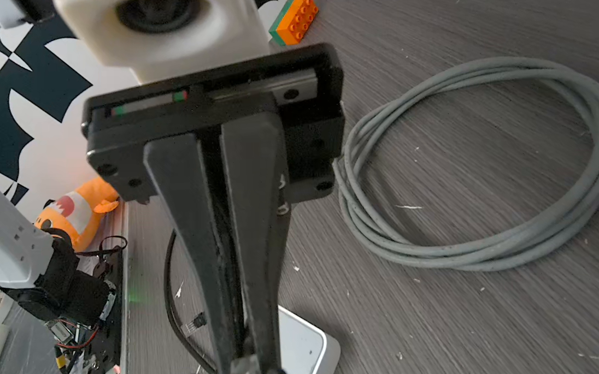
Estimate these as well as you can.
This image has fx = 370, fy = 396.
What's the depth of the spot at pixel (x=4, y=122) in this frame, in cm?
It's 61.0 cm away.
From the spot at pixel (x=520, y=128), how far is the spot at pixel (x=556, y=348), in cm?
Roughly 15.2 cm.
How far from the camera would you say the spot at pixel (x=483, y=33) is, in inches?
About 15.2 in.
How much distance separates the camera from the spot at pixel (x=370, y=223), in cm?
34.4 cm from the camera.
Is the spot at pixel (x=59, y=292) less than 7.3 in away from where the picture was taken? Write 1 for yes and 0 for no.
0
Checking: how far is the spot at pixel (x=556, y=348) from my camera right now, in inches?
It's about 9.5 in away.
